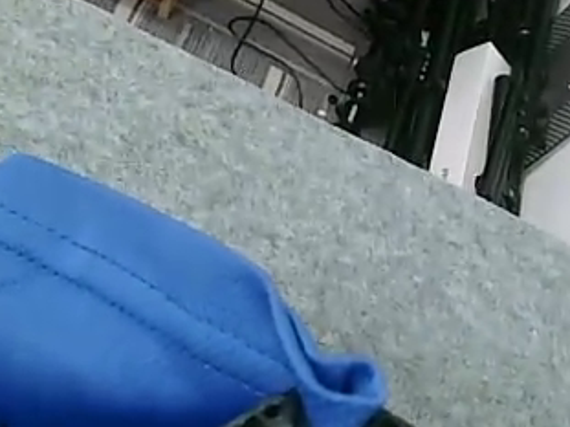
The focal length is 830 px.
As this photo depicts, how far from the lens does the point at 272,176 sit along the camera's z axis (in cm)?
37.7

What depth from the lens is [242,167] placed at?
376 millimetres

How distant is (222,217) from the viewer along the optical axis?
36.3cm

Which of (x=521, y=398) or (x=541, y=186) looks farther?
(x=541, y=186)

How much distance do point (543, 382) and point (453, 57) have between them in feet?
2.804

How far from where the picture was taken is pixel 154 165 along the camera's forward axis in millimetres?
364

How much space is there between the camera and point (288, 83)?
4.081 feet

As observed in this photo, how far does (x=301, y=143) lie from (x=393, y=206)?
0.051m

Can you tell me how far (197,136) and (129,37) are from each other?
0.177 ft

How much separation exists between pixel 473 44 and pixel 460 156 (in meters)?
0.222

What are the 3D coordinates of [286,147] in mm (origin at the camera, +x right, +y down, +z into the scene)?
(1, -30, 386)

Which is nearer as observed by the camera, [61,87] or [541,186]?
[61,87]

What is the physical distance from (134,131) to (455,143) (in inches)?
29.02

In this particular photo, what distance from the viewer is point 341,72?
4.187 feet

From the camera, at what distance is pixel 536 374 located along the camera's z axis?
371 mm

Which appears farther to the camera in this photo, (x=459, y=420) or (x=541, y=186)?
(x=541, y=186)

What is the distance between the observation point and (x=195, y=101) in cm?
38.3

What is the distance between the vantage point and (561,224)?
0.915m

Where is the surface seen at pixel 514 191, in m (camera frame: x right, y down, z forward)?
(0.282, -0.028, 1.009)

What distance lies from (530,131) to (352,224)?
74.8 centimetres

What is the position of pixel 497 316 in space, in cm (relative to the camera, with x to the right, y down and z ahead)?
(9.9, 4.8, 37.9)
